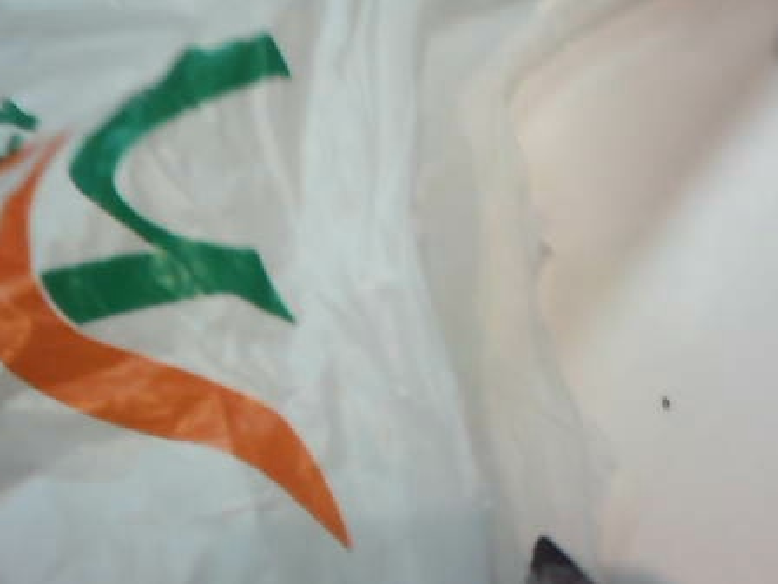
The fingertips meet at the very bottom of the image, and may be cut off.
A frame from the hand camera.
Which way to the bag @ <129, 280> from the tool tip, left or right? left
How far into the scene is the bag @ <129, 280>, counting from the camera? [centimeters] 11.8 centimetres
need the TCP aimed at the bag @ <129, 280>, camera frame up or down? up
